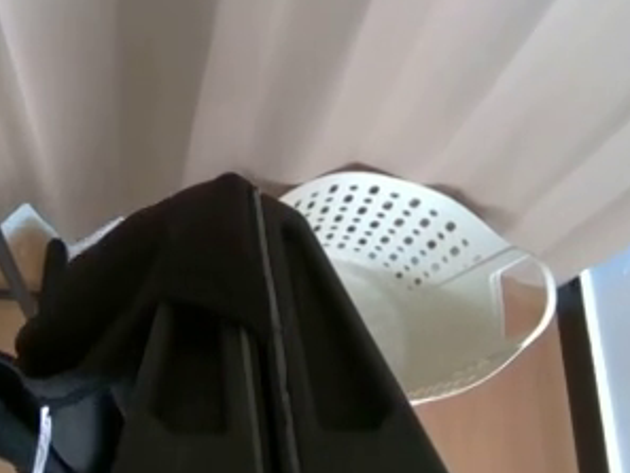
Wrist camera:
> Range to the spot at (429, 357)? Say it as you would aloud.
One hundred twenty-six centimetres
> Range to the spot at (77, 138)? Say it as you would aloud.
Ninety-five centimetres
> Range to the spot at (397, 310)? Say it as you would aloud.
One hundred thirty-five centimetres
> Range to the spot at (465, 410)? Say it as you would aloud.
One hundred thirty-five centimetres
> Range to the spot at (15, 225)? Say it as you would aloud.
One hundred twenty-seven centimetres
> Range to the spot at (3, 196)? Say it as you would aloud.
One hundred eighteen centimetres
